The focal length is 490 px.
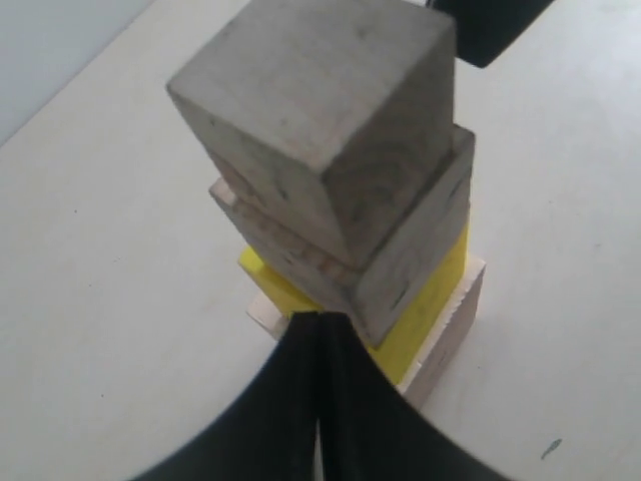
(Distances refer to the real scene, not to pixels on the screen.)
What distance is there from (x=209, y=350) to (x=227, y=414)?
0.805ft

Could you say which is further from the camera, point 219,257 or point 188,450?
point 219,257

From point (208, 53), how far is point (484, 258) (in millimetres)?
247

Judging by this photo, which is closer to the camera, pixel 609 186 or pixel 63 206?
pixel 609 186

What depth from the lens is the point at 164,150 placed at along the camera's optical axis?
400 millimetres

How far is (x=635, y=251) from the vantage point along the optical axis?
28.5 cm

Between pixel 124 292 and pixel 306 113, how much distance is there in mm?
300

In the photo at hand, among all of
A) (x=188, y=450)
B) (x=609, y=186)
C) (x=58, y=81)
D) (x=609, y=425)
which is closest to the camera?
(x=188, y=450)

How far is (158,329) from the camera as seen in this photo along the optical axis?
322mm

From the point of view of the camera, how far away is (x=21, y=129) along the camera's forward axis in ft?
1.471

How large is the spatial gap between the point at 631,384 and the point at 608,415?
20 mm

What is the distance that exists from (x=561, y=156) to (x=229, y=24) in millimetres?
288

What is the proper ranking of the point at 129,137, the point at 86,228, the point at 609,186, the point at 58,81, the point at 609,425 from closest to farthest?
1. the point at 609,425
2. the point at 609,186
3. the point at 86,228
4. the point at 129,137
5. the point at 58,81

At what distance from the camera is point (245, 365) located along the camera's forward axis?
29.8 cm

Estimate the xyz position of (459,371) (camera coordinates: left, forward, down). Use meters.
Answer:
(-0.077, 0.272, 0.084)

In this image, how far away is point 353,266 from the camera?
0.355 feet

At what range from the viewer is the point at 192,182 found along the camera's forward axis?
1.240 feet

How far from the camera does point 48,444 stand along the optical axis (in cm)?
29.9

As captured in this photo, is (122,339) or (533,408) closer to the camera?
(533,408)

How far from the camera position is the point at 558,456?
24.4 centimetres

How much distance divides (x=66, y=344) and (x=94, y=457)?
0.256 feet

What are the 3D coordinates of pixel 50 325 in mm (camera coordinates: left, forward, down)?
(183, 340, 73)

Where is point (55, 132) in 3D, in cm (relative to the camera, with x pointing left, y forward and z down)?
(23.1, 43.7, -7.5)
